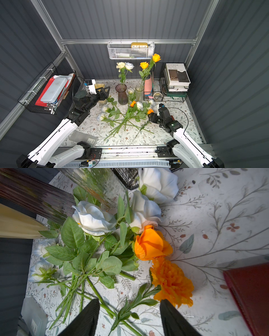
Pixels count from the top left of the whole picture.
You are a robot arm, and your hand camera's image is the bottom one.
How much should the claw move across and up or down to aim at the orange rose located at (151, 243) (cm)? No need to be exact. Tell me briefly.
3 cm right and 3 cm up.
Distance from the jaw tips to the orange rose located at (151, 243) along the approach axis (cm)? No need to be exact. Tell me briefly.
7 cm ahead.
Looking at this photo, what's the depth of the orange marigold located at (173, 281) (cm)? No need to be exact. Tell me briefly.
Somewhere near 12 cm.
